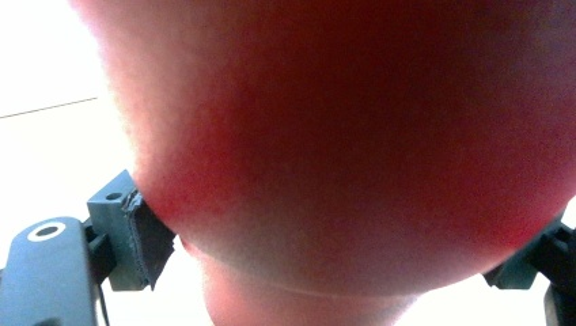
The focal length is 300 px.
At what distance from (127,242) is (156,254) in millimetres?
11

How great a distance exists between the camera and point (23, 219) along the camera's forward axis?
0.398 ft

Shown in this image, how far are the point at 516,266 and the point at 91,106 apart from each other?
8.66 inches

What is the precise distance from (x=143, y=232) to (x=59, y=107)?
160 millimetres

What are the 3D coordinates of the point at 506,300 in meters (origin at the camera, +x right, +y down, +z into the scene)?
(0.084, 0.053, 0.112)

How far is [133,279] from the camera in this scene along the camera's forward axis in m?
0.073

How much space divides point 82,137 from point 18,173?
3.2 cm

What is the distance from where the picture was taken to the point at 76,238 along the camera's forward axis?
0.206 feet

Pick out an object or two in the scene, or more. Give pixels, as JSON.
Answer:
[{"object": "red cup", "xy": [340, 136]}]

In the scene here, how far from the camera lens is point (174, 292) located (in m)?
0.104

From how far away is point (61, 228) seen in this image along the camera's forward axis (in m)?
0.065

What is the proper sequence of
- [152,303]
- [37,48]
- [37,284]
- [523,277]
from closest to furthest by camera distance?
1. [37,284]
2. [523,277]
3. [152,303]
4. [37,48]

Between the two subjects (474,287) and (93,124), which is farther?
(93,124)

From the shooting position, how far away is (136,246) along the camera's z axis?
71 millimetres

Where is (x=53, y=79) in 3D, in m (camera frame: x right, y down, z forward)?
(-0.162, -0.058, 0.202)

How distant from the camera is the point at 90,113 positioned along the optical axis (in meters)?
0.178

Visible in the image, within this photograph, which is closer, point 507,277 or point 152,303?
point 507,277

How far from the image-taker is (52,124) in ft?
0.551
